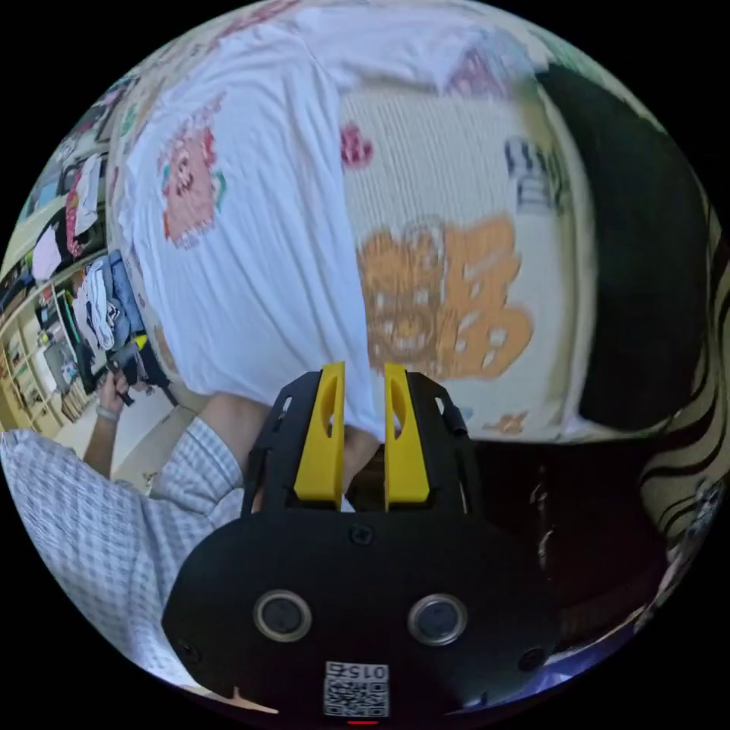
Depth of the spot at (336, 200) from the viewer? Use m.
About 0.138m from the camera.
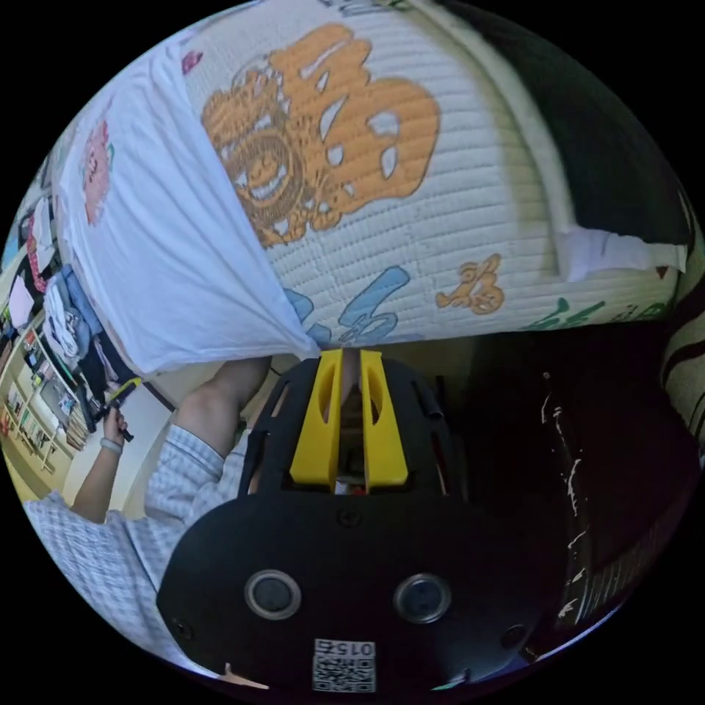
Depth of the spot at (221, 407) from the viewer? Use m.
About 0.350m from the camera.
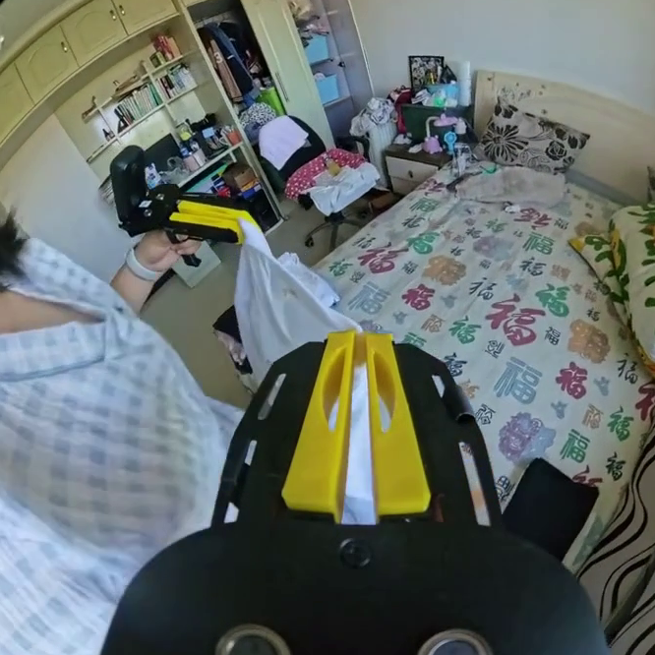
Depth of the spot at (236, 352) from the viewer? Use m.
About 0.964m from the camera.
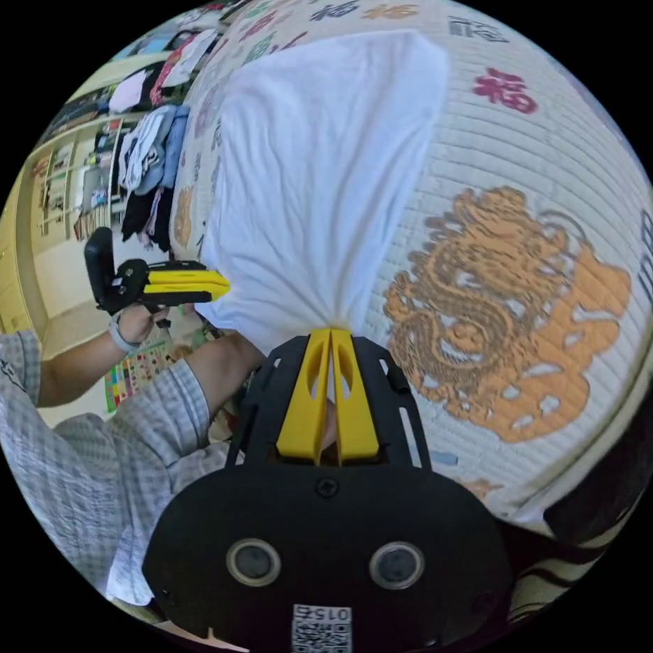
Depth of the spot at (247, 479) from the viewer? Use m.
About 0.043m from the camera.
